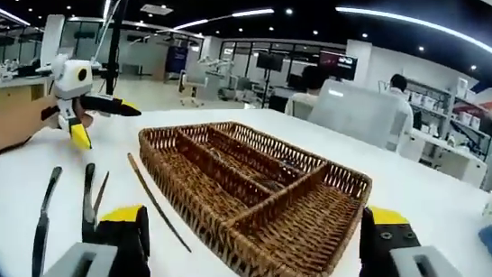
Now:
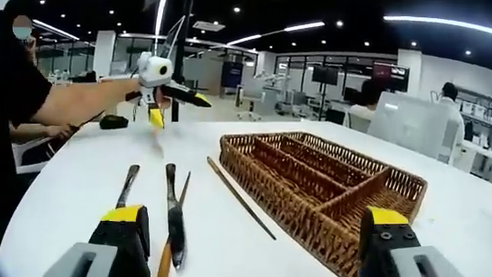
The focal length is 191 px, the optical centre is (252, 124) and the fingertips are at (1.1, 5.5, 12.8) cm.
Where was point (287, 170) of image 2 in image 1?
[208, 169]
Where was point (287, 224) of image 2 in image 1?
[203, 233]
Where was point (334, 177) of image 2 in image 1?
[264, 173]
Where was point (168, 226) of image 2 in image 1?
[82, 237]
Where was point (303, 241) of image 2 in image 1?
[220, 254]
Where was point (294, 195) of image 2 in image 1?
[203, 204]
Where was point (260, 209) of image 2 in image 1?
[176, 215]
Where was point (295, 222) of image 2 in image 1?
[209, 233]
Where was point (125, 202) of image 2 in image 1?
[48, 210]
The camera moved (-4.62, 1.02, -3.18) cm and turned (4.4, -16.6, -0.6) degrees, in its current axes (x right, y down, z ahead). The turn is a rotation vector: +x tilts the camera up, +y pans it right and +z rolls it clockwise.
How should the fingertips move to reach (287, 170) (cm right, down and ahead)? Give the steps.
Same point in image 1: (208, 169)
Lens distortion: too large to triangulate
Depth by eye ≈ 32.8 cm
Right of the camera ≈ 6.3 cm
Down from the camera ≈ 8.3 cm
From the fingertips = (right, down, depth) − fingertips = (6.3, 8.3, 32.8) − (1.1, 5.5, 12.8) = (5.2, 2.8, 20.0) cm
If I closed now, would that point be between the fingertips? no
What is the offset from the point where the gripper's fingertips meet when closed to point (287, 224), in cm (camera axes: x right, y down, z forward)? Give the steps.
Same point in image 1: (203, 233)
Lens distortion: too large to triangulate
Depth by eye ≈ 20.3 cm
Right of the camera ≈ 4.2 cm
Down from the camera ≈ 11.9 cm
From the fingertips = (right, down, depth) − fingertips = (4.2, 11.9, 20.3) − (1.1, 5.5, 12.8) = (3.1, 6.4, 7.5) cm
If I closed now, would that point be between the fingertips? no
